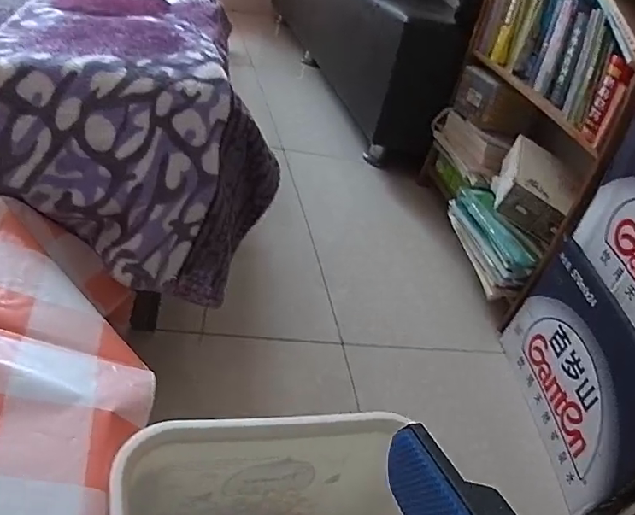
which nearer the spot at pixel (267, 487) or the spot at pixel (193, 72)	the spot at pixel (267, 487)
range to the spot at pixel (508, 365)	872 millimeters
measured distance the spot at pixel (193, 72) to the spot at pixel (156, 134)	100 millimeters
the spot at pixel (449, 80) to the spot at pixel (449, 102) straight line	51 millimeters
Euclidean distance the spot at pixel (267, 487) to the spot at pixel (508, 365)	626 millimeters
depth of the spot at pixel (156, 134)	478 millimeters
